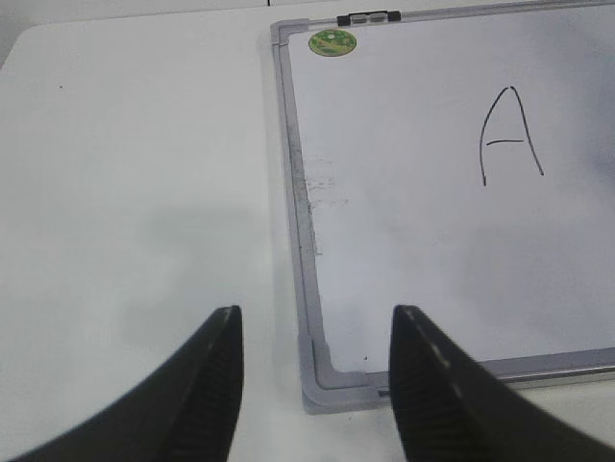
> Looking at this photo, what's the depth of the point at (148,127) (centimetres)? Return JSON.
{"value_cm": 47.6}
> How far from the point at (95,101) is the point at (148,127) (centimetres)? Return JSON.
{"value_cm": 7.8}
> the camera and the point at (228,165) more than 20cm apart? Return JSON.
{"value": true}
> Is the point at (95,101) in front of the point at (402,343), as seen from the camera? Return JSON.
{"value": false}
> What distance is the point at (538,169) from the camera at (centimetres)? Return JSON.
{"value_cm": 41.3}
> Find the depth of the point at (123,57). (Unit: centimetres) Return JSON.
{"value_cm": 55.5}
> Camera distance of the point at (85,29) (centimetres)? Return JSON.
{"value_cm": 59.6}
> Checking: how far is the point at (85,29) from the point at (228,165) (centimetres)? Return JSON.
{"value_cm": 31.7}
